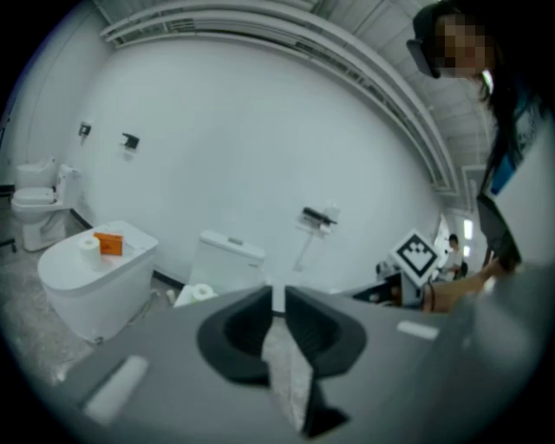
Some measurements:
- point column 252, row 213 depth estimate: 978 millimeters
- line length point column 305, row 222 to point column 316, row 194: 253 millimeters
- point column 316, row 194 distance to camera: 1061 millimeters
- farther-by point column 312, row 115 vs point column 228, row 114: 126 millimeters
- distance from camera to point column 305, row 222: 1075 millimeters
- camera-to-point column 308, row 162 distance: 1006 millimeters
